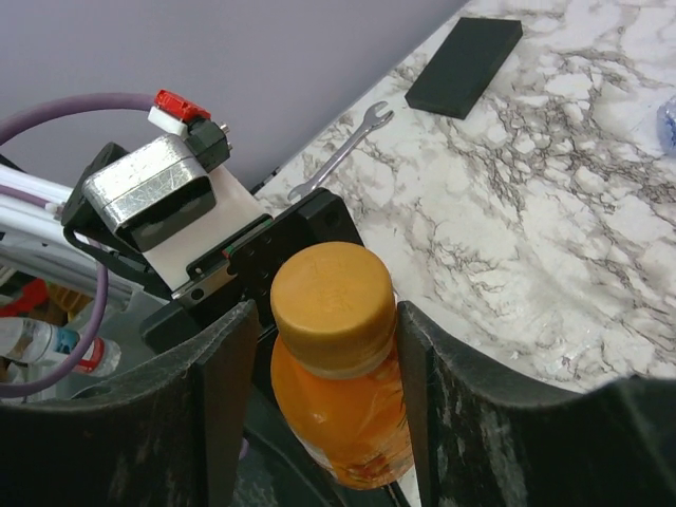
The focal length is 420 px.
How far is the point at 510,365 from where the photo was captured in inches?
16.44

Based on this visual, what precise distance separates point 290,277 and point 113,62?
0.579 m

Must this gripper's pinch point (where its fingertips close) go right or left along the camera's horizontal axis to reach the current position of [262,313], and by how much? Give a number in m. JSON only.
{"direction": "left", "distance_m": 0.035}

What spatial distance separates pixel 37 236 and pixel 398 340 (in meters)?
0.331

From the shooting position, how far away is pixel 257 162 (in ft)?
2.478

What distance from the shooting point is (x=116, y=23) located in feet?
1.726

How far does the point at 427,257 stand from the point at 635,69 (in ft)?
1.086

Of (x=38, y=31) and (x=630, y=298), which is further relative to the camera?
(x=38, y=31)

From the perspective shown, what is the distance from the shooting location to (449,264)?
0.498 meters

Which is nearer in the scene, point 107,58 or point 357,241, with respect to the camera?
point 357,241

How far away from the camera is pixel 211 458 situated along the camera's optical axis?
9.6 centimetres

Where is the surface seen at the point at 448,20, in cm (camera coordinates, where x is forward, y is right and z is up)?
(68.7, 17.9, 39.5)

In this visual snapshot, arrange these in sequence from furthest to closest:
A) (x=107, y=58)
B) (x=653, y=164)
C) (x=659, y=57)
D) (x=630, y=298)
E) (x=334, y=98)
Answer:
(x=334, y=98), (x=107, y=58), (x=659, y=57), (x=653, y=164), (x=630, y=298)

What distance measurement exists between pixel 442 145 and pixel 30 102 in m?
0.554

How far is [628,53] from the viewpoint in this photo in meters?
0.498

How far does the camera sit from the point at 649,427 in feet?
0.103

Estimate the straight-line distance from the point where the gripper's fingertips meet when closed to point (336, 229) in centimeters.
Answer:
6.2

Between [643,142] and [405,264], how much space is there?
0.967ft

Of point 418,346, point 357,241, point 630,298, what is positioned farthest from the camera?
point 630,298

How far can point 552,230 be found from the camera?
454 mm

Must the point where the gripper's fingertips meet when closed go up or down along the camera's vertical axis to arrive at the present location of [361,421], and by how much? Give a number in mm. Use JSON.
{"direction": "down", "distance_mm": 35}

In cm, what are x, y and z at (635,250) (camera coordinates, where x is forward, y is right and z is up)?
(40.6, 29.2, 0.6)

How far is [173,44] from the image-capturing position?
571mm

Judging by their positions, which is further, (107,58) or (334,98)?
(334,98)

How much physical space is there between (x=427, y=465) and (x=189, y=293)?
5.43 inches

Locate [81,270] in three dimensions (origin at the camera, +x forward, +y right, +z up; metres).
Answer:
(0.713, -0.451, -0.025)

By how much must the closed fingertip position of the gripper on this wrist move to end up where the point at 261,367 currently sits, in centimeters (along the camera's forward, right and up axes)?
(6.8, -3.6, -3.9)
